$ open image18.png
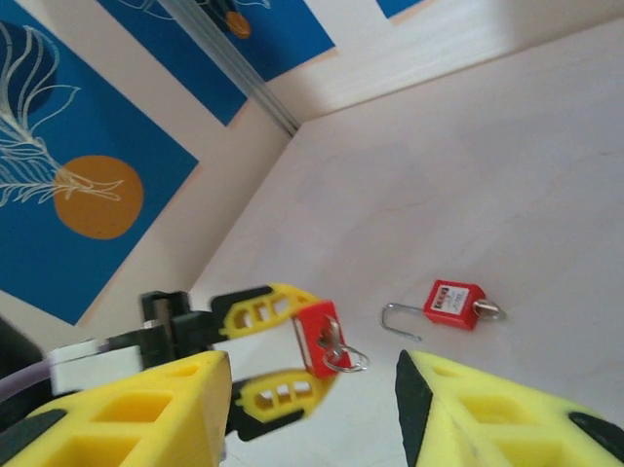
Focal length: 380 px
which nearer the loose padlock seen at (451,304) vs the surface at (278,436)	loose padlock seen at (451,304)
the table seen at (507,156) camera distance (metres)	0.446
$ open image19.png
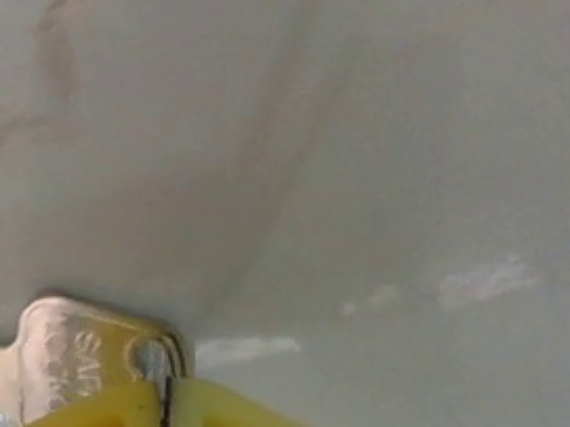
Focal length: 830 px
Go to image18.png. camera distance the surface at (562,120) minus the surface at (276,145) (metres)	-0.544
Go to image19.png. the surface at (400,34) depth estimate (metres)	0.094
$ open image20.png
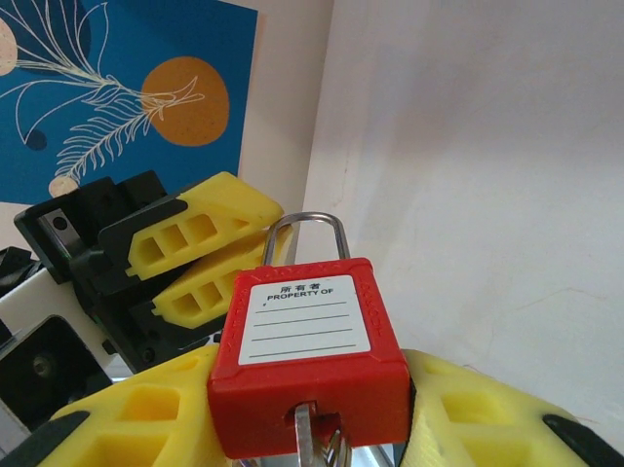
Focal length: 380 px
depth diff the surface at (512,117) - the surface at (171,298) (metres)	0.097
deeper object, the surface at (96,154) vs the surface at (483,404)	surface at (96,154)
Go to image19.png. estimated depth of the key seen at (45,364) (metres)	0.107
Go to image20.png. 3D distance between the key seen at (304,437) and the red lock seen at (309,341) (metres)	0.018
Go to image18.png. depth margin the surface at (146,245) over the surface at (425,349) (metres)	0.419
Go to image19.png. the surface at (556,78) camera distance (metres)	0.097
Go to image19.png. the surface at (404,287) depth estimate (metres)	0.107
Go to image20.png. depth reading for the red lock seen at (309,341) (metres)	0.078
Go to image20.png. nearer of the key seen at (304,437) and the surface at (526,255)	key seen at (304,437)
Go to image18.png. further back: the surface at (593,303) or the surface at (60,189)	surface at (60,189)
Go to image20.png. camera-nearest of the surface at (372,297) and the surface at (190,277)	surface at (372,297)
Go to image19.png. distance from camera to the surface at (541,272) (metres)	0.107
